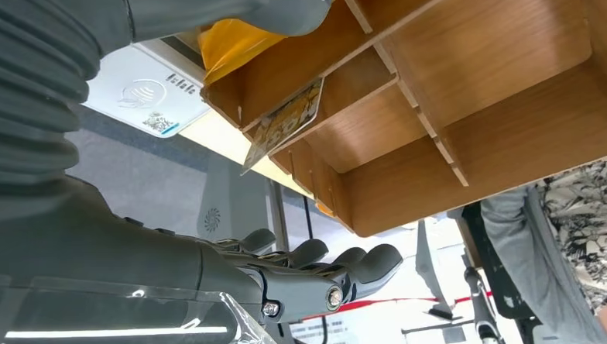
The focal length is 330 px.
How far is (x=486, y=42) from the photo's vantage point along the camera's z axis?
0.703 ft

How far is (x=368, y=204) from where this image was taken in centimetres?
28.8

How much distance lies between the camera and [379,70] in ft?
0.632

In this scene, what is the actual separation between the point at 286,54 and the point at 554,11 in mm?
162

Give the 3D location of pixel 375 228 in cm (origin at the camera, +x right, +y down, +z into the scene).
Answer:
(6.0, 4.7, 27.9)

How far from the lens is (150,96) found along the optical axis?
0.835ft

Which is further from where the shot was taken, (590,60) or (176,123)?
(176,123)

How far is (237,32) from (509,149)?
0.645 ft

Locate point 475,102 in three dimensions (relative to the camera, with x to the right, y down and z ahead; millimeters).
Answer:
(127, -51, 247)

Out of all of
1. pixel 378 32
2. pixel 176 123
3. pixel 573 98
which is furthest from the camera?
pixel 176 123

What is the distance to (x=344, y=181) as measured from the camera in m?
0.309

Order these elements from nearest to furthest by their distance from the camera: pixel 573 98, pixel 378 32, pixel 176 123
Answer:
pixel 378 32
pixel 573 98
pixel 176 123

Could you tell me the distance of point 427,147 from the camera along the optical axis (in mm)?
269

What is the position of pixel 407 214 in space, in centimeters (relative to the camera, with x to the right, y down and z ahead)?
(8.2, 3.4, 26.4)

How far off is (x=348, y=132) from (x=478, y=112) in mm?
99

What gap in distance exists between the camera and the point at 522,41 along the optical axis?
0.697ft

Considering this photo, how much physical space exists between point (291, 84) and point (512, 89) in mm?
160

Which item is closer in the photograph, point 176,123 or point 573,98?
point 573,98

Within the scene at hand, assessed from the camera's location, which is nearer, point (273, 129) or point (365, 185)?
point (273, 129)

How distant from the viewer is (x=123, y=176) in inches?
77.71

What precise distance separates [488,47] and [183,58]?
0.679ft

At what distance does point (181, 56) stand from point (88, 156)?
1.818m

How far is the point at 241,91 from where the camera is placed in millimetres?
233
